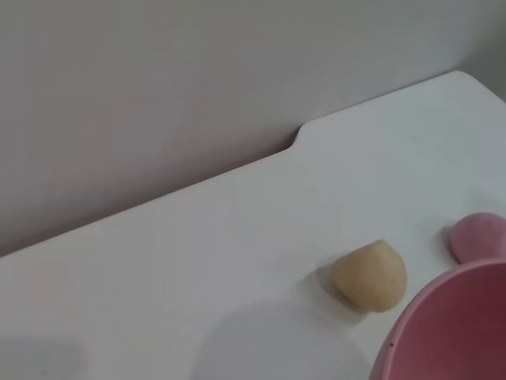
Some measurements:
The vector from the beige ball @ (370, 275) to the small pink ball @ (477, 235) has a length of 15.5 centimetres.
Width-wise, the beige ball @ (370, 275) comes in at 5.5 centimetres.
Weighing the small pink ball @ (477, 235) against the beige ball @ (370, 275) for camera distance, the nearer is the beige ball.
